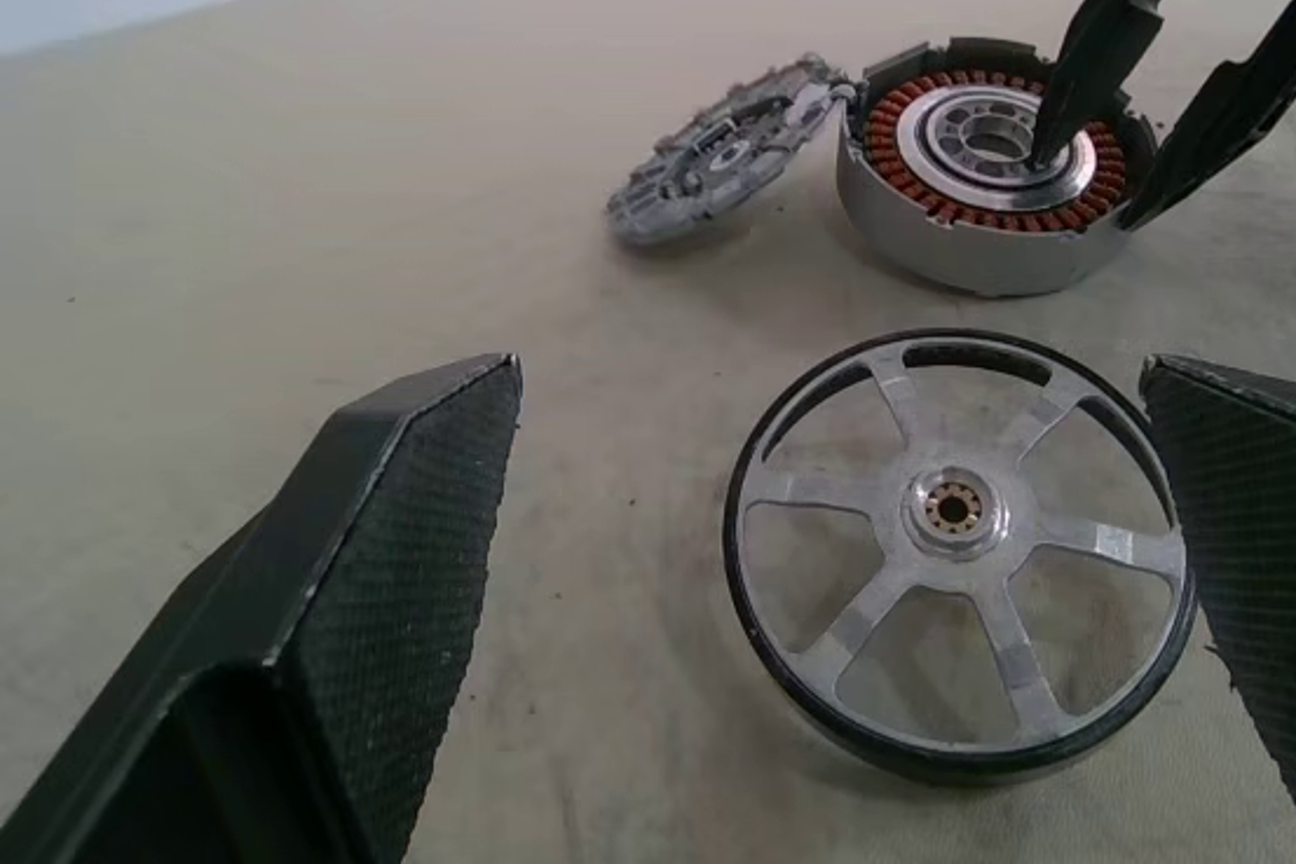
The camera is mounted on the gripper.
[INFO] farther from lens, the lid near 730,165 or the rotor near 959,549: The lid
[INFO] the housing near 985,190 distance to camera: 26.6 cm
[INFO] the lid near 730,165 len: 8.6 cm
